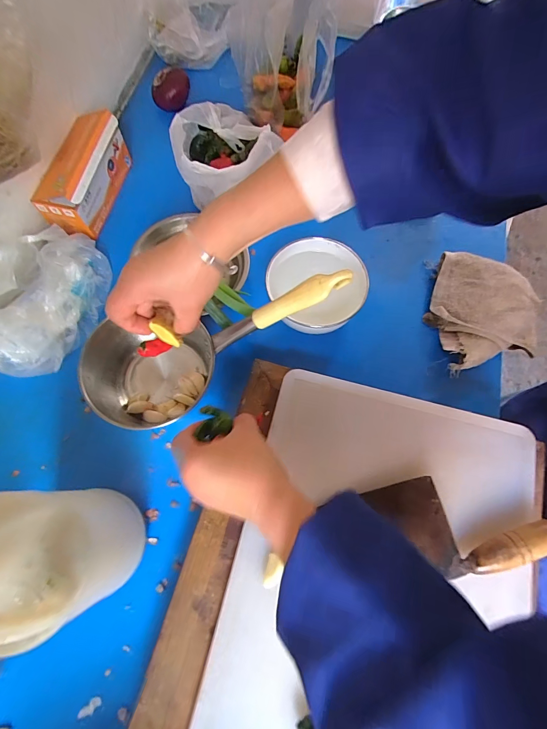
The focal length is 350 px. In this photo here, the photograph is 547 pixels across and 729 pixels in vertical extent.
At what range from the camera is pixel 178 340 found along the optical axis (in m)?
0.36

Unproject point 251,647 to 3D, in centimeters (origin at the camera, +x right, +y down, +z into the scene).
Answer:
(-2.3, 29.1, 35.7)

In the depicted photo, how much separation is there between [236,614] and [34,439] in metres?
0.34

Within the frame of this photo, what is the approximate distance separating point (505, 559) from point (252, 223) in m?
0.41

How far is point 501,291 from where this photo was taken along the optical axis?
517mm

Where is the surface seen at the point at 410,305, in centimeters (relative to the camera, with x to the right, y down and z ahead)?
(21.2, -9.2, 53.7)

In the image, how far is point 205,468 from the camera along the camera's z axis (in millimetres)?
299

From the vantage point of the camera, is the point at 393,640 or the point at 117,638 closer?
the point at 393,640

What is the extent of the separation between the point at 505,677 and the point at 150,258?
364mm

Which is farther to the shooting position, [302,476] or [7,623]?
[302,476]

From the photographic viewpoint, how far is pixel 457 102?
214mm

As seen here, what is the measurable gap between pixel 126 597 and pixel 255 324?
36.3cm

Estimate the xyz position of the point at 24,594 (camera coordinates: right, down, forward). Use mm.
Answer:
(-190, 176, 264)

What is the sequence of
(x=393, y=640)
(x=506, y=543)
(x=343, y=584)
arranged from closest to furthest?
(x=393, y=640) → (x=343, y=584) → (x=506, y=543)

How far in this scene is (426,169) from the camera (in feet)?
0.81

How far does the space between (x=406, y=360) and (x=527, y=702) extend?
0.40 m

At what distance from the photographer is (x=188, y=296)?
0.33 meters

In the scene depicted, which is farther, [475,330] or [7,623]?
[475,330]

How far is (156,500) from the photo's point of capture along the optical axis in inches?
17.81

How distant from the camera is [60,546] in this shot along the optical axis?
278mm

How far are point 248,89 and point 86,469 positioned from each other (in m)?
0.68

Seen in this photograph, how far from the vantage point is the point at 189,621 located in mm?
368

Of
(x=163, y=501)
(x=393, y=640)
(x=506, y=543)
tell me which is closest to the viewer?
(x=393, y=640)
